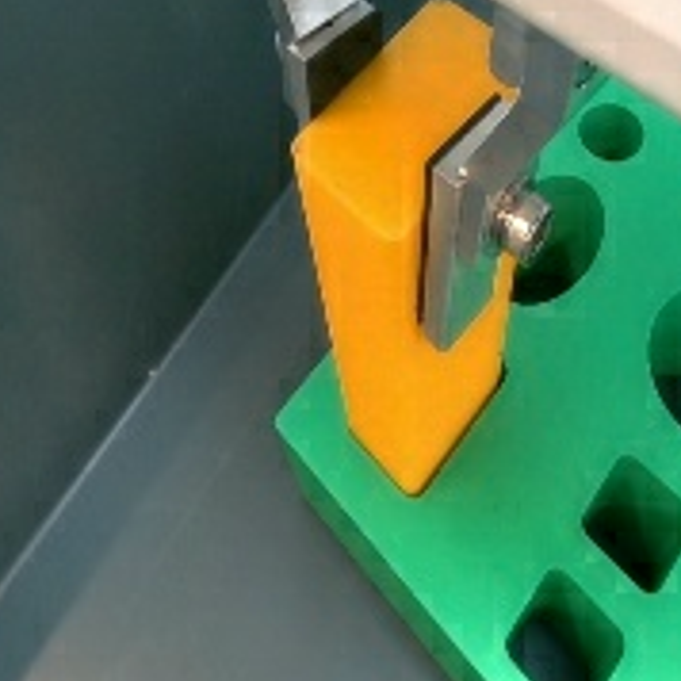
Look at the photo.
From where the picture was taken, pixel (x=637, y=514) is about 209 millimetres away.
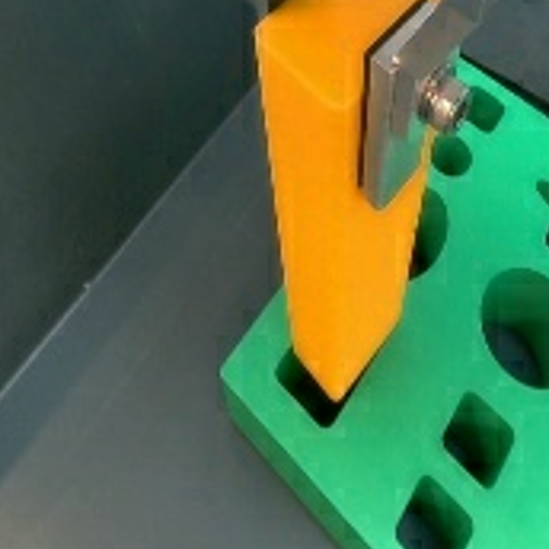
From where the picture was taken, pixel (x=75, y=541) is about 268 millimetres away.
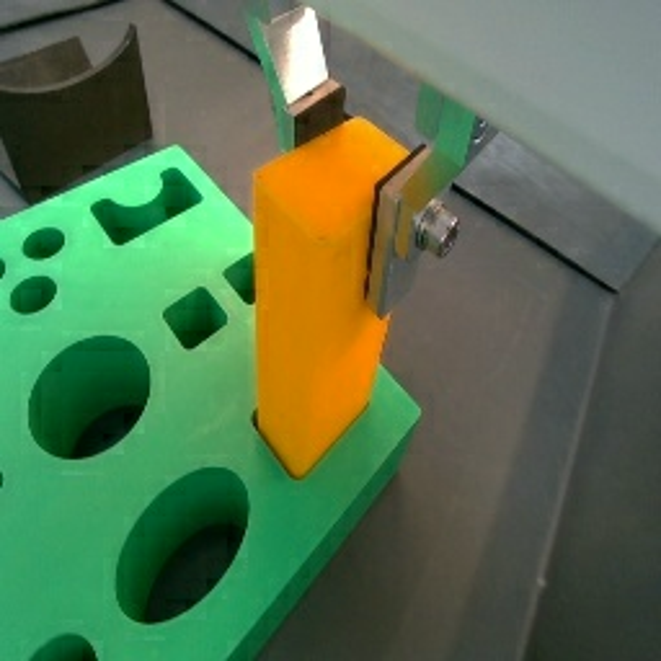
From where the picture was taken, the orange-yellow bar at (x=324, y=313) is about 126 millimetres away.
